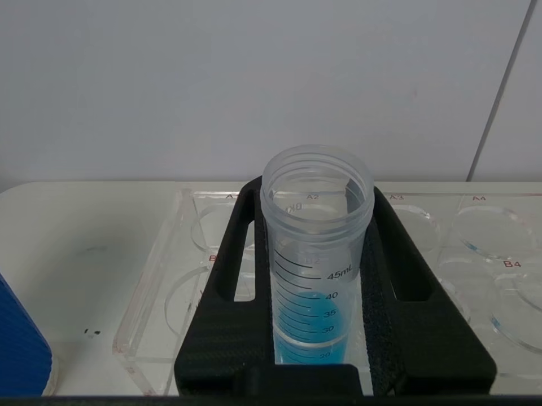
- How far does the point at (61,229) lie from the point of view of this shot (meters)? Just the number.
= 0.283
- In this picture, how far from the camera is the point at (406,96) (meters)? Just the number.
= 0.232
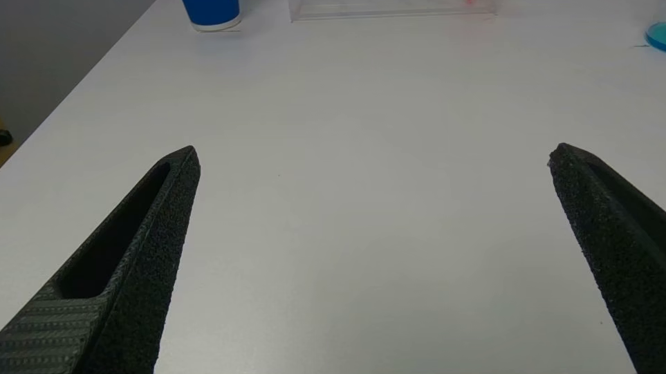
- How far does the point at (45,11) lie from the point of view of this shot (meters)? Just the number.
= 0.752
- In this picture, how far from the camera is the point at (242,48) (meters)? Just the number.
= 0.474
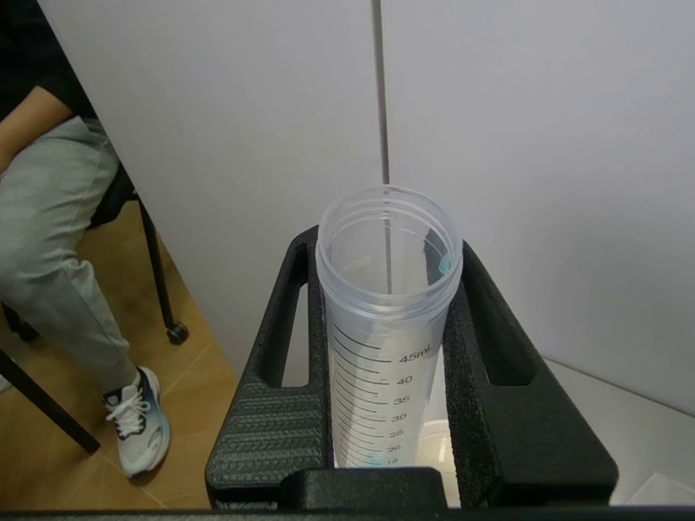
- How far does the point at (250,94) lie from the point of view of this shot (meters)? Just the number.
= 0.388
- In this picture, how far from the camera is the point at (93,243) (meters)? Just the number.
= 1.905
